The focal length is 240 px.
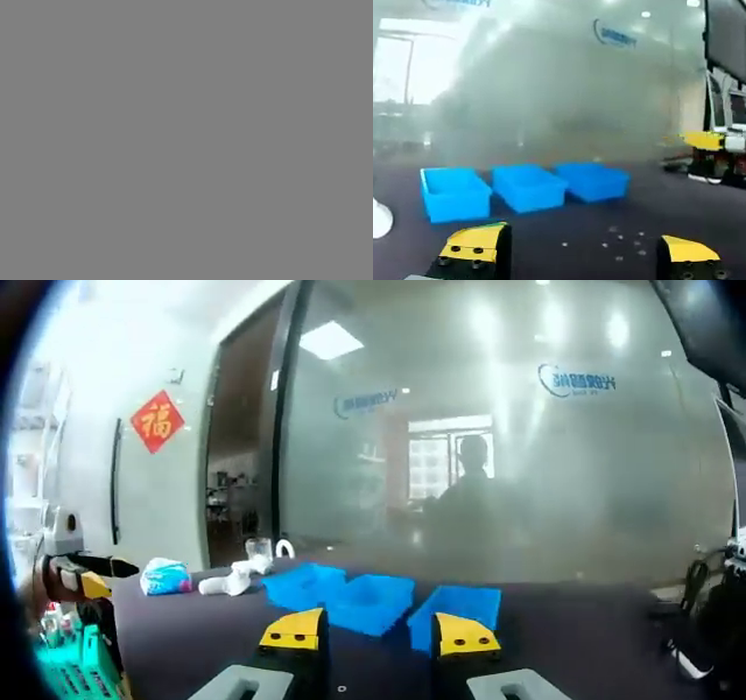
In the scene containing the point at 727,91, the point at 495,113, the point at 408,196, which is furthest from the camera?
the point at 727,91

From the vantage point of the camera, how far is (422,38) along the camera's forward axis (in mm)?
577

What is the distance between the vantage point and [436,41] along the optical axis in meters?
0.602

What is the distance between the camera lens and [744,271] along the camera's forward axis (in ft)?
0.725

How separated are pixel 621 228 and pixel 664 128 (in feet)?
2.994

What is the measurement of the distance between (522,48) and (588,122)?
1.218 feet

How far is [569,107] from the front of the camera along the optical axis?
2.832 ft

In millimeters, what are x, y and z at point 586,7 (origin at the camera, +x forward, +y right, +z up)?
(828, 93, 509)

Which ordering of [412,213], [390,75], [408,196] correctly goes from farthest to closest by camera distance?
1. [390,75]
2. [408,196]
3. [412,213]

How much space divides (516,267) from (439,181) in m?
0.302

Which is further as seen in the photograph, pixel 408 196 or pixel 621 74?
pixel 621 74

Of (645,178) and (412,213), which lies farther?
(645,178)

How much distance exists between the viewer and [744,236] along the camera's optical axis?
1.031 ft

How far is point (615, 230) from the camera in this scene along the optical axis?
0.389 m

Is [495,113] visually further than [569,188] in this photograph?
Yes

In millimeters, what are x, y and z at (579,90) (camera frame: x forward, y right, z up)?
(873, 72, 182)

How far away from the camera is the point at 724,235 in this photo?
1.089 feet

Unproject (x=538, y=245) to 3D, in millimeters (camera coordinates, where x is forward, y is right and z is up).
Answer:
(334, -34, -156)

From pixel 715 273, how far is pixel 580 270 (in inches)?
9.68

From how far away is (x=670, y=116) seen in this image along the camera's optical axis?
1.179 m

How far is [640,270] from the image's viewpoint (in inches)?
10.68

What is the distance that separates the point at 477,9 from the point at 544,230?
2.126 feet

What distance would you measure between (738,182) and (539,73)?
74.5cm
